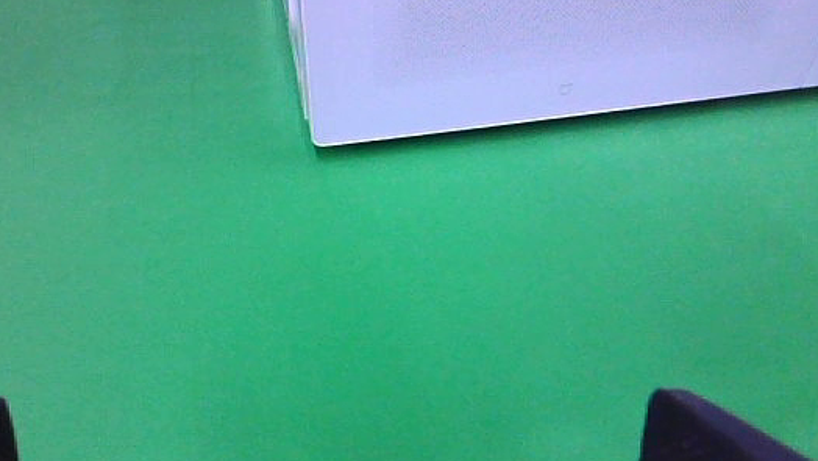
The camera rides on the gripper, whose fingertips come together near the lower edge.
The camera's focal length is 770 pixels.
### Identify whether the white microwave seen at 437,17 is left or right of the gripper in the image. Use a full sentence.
Aligning the TCP with the white microwave seen at 437,17 requires a shift to the right.

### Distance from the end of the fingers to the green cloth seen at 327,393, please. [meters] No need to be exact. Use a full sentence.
The green cloth seen at 327,393 lies roughly 0.29 meters from the fingertips.

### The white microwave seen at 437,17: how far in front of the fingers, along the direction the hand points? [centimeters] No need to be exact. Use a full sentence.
The fingertips would draw level with the white microwave seen at 437,17 after a forward move of 37 centimeters.

